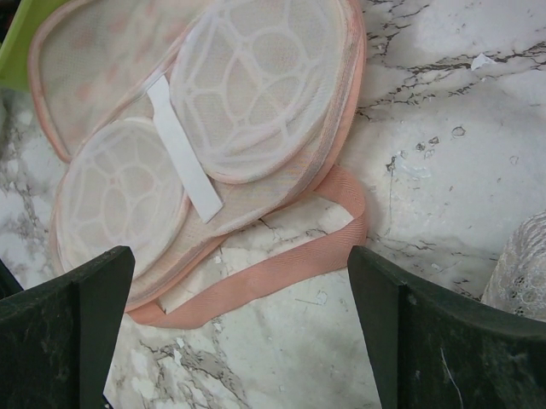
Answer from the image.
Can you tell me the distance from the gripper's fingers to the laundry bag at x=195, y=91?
177 mm.
